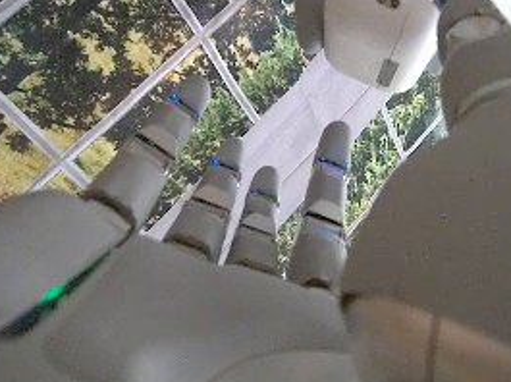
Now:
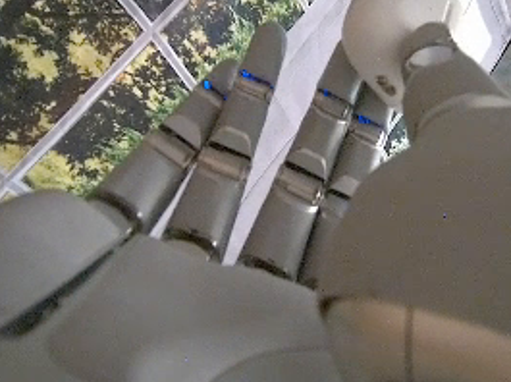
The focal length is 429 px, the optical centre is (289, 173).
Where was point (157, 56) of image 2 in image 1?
[204, 59]
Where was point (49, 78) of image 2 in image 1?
[106, 71]
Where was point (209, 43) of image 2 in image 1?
[253, 49]
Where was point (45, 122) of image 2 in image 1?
[99, 111]
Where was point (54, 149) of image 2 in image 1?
[105, 136]
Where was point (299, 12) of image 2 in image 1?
hidden
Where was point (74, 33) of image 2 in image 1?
[132, 32]
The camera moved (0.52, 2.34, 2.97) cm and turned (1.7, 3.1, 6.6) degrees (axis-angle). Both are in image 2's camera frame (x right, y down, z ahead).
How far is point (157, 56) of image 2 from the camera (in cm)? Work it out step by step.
In image 1: (204, 59)
Lens distortion: small, but non-square pixels can throw off triangulation
Depth by eye ≈ 47.4 cm
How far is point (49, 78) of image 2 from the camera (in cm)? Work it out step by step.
In image 1: (106, 71)
Lens distortion: small, but non-square pixels can throw off triangulation
Depth by eye ≈ 41.3 cm
